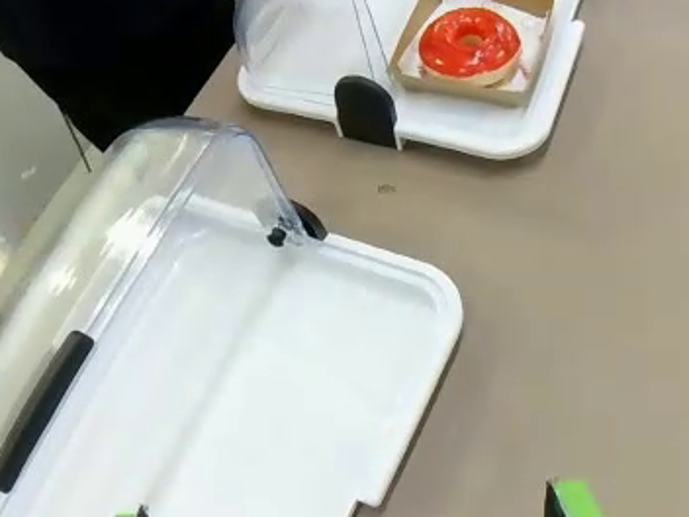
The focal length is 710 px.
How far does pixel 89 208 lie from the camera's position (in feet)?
1.324

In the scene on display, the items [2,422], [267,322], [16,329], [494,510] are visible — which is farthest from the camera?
[267,322]

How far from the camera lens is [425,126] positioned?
59.3cm

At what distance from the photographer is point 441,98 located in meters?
0.616

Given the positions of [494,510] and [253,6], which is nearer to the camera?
[494,510]

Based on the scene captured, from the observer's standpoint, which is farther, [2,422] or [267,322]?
[267,322]

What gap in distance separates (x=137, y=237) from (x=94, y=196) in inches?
1.87

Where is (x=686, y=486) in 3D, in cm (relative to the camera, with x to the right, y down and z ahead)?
(23.7, 15.4, 43.3)

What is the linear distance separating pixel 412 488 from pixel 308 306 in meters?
0.163

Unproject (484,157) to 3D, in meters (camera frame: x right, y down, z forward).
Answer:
(0.120, -0.087, 0.600)

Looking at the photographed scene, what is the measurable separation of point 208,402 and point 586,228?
32.8 centimetres

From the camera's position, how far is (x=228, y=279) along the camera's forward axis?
1.920ft

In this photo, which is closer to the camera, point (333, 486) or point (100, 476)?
point (333, 486)

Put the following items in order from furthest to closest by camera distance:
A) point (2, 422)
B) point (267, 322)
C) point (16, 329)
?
point (267, 322) > point (16, 329) > point (2, 422)

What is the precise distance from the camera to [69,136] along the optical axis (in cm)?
211.6

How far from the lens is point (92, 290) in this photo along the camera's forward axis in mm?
372

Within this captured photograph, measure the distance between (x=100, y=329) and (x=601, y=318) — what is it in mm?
355

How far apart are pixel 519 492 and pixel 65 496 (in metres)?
0.348

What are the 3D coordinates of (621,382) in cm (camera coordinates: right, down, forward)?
(20.0, 8.8, 48.0)

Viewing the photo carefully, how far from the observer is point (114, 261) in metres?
0.380

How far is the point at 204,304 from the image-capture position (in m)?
0.578

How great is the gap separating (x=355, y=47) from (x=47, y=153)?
1.807 m

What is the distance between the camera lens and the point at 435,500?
18.27 inches
